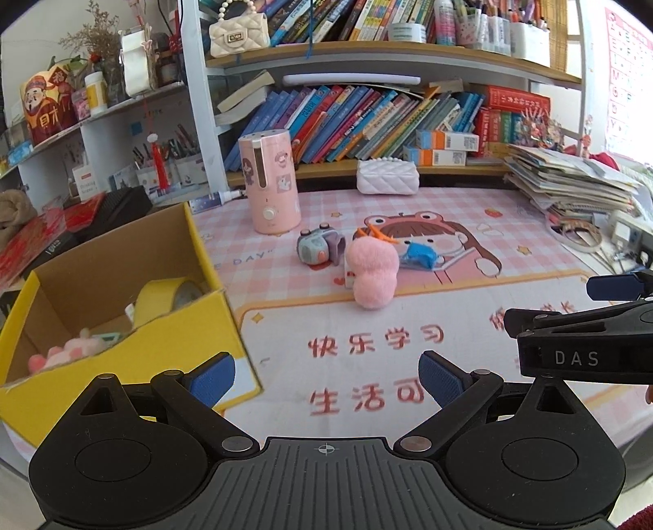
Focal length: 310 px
A ruler laid along the pink plush toy located at (x=372, y=258) would read about 78 mm.
The distance from the white quilted purse located at (x=379, y=175) to the pink cylinder appliance located at (x=266, y=153) is 242 mm.
The direct distance between the yellow tape roll located at (x=159, y=297) and the pink plush toy located at (x=372, y=258) works out to 211 mm.
The pink plush toy located at (x=372, y=258) is approximately 49 mm in width.
Of the pink cylinder appliance and the white quilted purse located at (x=379, y=175), the one in front from the camera's view is the pink cylinder appliance.
